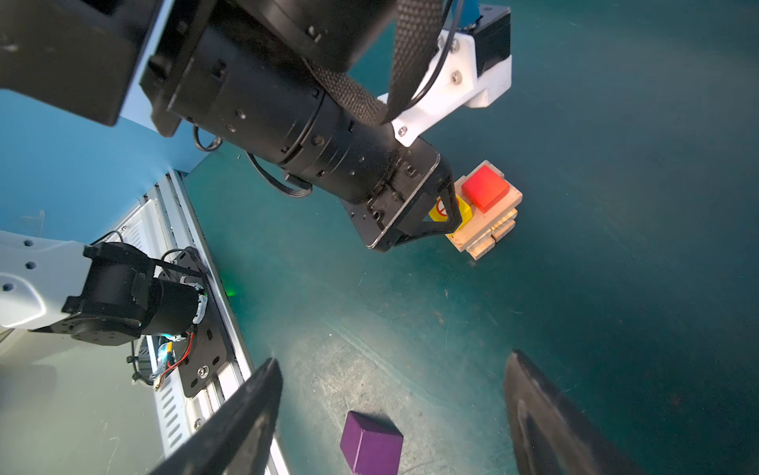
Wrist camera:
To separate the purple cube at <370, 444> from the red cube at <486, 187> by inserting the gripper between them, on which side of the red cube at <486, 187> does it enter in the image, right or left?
left

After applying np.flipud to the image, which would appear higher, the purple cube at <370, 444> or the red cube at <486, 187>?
the purple cube

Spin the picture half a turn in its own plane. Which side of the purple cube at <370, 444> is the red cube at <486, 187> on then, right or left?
left

